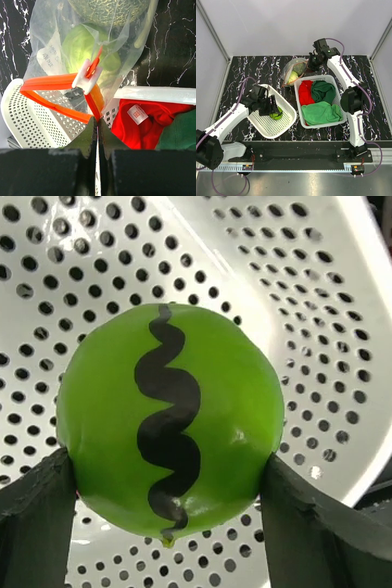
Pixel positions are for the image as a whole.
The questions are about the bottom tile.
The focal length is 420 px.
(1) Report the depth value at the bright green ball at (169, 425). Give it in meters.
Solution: 0.120
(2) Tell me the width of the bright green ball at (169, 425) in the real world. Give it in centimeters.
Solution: 7.0
